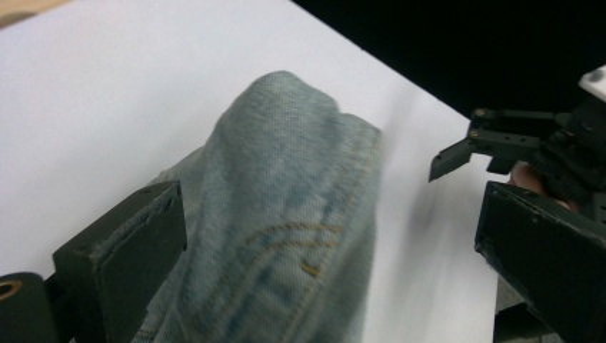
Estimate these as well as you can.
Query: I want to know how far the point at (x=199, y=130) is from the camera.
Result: 276 mm
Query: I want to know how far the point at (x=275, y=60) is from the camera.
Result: 352 mm
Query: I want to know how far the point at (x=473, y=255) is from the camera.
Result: 315 mm
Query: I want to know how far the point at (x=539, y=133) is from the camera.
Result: 230 mm
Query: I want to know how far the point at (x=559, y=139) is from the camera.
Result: 216 mm
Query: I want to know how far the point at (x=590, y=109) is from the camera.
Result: 188 mm
